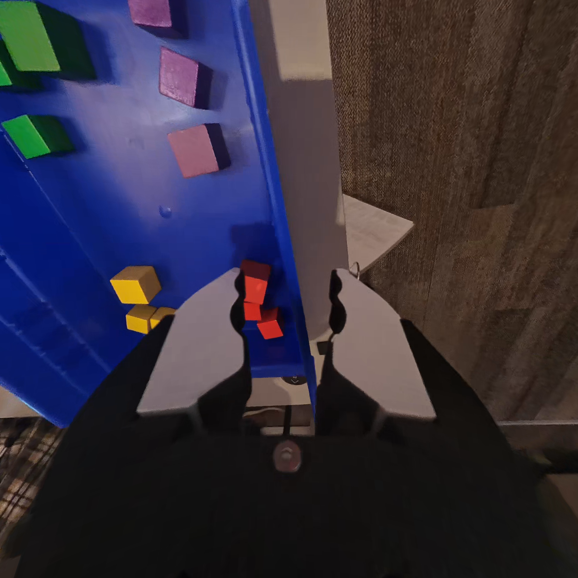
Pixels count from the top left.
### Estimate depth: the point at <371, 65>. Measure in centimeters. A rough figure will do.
Somewhere near 68 centimeters.

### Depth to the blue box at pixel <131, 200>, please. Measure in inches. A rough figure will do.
Close to 7 inches.

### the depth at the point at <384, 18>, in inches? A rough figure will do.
About 25 inches.

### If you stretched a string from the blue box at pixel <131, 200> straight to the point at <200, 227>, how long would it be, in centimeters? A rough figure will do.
My estimate is 6 centimeters.

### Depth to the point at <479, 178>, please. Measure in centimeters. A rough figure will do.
That's 82 centimeters.

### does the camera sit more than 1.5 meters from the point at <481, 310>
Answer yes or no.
no

